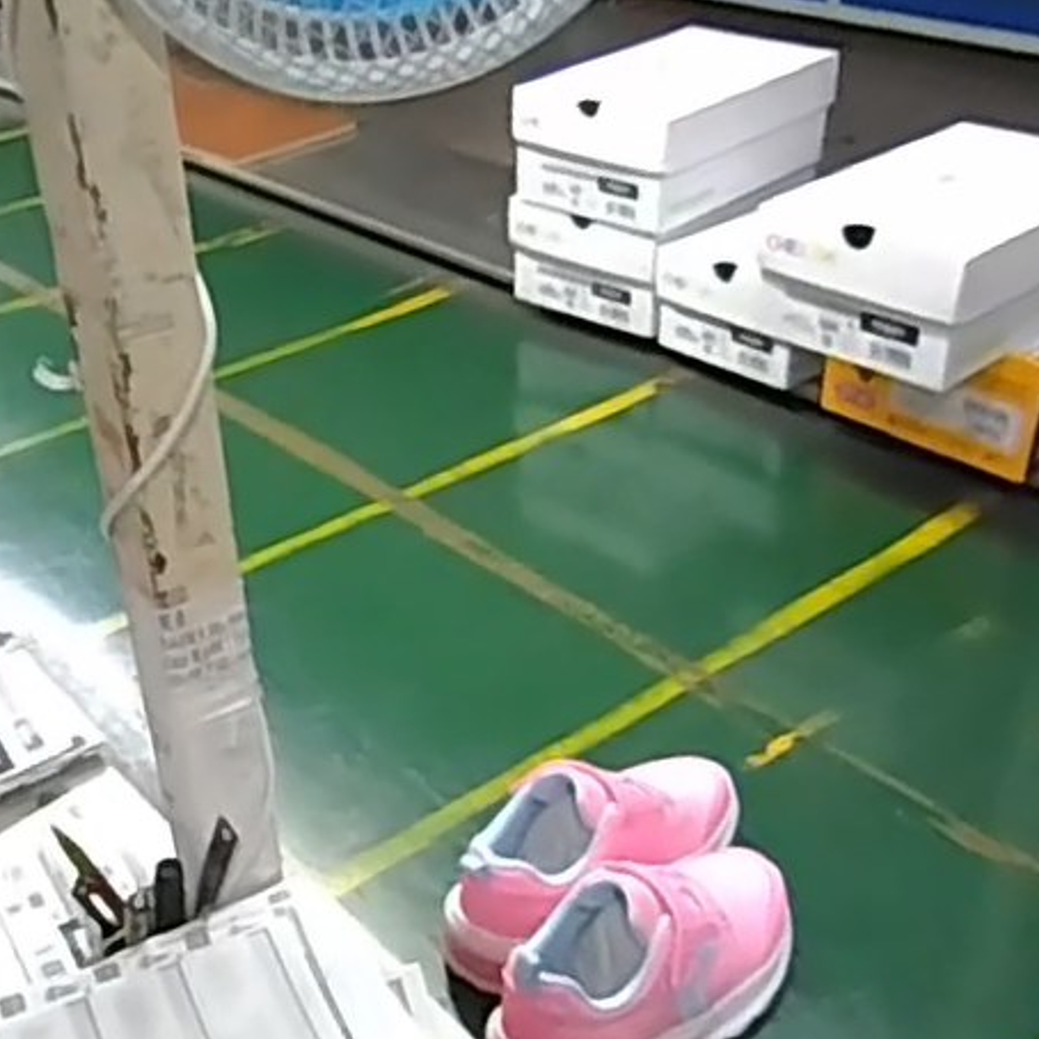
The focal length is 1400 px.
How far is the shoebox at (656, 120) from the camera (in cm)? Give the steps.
Edges: (516, 186), (838, 76)
Real size ≈ 35.0 cm
Apparent size = √((838 - 516)² + (186 - 76)²) = 340 px
Distance from the camera = focal length · real size / apparent size = 1400 · 35.0 / 340 = 144.1 cm
